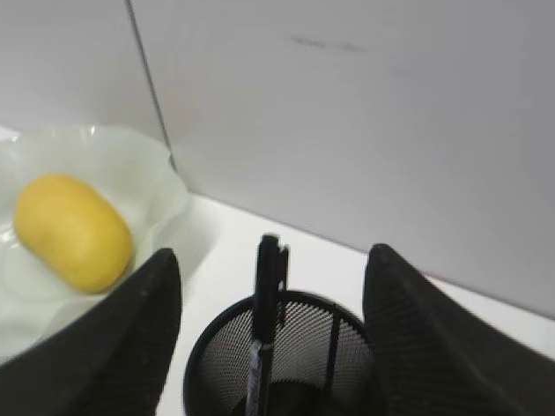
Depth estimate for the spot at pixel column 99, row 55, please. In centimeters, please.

34.8 centimeters

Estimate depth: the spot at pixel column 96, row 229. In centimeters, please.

31.6 centimeters

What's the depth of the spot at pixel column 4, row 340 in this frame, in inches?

10.7 inches

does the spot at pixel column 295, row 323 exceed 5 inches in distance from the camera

Yes

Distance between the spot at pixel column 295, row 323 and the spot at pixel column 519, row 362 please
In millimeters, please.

149 millimeters

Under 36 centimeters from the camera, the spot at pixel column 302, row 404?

Yes

